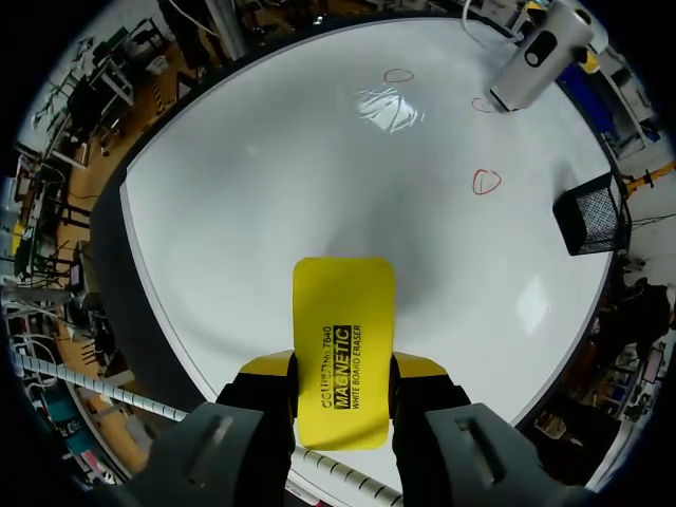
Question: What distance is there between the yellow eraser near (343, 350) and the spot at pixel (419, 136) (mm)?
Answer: Approximately 198 mm.

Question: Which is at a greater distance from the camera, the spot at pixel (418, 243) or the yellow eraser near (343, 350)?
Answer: I think the spot at pixel (418, 243).

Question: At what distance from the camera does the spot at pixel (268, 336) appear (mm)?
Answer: Around 169 mm.

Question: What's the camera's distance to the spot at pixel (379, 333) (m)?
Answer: 0.095 m or so.

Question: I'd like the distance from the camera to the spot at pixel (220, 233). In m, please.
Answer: 0.176 m from the camera.

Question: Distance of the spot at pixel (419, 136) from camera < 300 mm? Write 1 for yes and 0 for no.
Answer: 1

